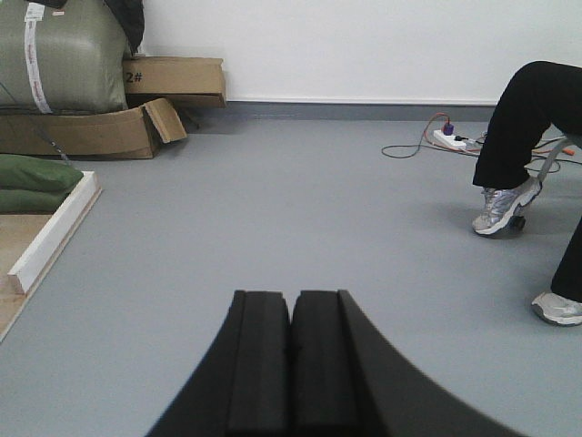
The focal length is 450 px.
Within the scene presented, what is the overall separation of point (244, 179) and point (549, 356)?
135.9 centimetres

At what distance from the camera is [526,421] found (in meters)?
1.084

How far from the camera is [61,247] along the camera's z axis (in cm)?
161.8

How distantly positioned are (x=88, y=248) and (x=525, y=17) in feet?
7.930

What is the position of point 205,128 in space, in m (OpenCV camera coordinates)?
(-0.491, -0.431, 2.607)

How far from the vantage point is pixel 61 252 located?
1.602 metres

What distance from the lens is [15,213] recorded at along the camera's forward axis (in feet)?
5.793

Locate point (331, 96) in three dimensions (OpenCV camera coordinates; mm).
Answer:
(246, -632, 2674)

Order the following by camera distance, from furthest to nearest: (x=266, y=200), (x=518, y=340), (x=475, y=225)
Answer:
1. (x=266, y=200)
2. (x=475, y=225)
3. (x=518, y=340)

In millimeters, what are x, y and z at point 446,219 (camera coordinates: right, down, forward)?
(639, 67, 1842)

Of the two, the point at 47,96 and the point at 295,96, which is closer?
the point at 47,96

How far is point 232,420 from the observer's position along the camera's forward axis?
0.272ft

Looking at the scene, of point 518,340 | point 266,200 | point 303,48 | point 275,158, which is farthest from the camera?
point 303,48

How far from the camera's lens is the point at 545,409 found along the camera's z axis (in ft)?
3.653

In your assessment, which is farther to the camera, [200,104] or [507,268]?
[200,104]

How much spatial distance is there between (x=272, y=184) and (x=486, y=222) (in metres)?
0.907

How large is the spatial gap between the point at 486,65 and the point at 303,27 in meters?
1.055

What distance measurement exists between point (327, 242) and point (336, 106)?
1.257 m

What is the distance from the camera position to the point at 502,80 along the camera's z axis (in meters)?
2.613

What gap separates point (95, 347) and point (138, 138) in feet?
3.891

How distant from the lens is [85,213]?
71.43 inches

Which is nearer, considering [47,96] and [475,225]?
[475,225]

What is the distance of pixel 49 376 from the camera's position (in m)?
1.165
